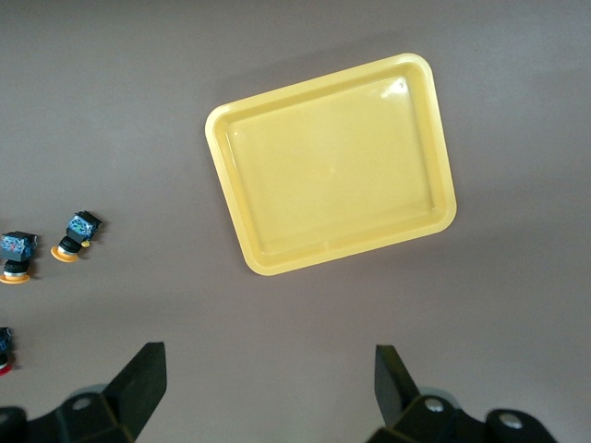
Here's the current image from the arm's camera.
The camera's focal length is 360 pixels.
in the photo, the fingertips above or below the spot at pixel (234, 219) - Below.
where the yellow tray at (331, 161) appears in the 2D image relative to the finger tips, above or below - Above.
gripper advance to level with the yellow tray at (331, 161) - 0.401 m.
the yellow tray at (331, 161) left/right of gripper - Right.
